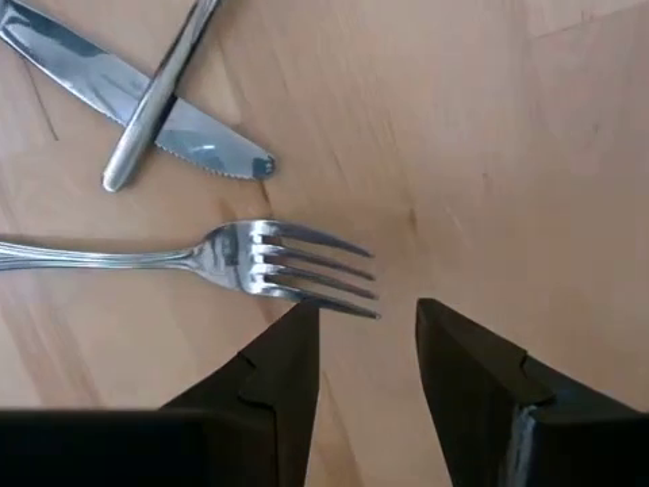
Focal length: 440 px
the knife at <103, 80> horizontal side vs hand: left
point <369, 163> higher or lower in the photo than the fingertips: higher
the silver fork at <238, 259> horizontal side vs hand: left
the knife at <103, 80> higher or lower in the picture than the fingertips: higher
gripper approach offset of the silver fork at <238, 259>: 4.9 cm
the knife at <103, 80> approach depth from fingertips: 6.3 cm
